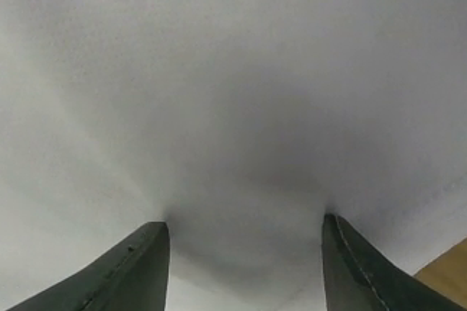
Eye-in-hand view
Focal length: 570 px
The sideways correction needed to align the end effector with the white cloth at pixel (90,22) is 1.2 inches to the left.
The forward offset of the white cloth from the gripper's fingertips along the gripper's axis is 0.7 inches.
